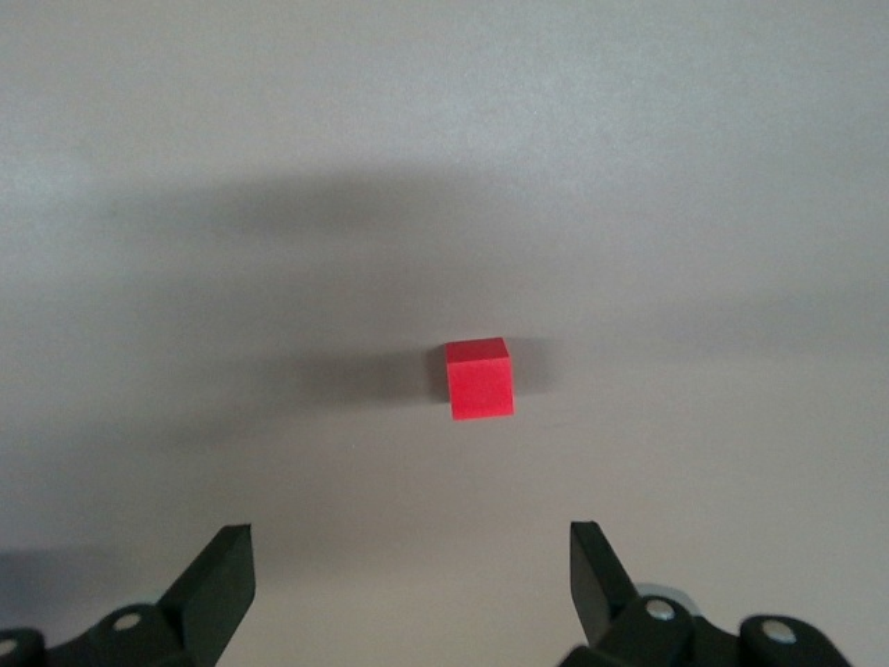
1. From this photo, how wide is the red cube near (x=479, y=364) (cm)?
About 3.5 centimeters, judging by the image.
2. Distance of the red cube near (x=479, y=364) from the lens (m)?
Roughly 0.298 meters.
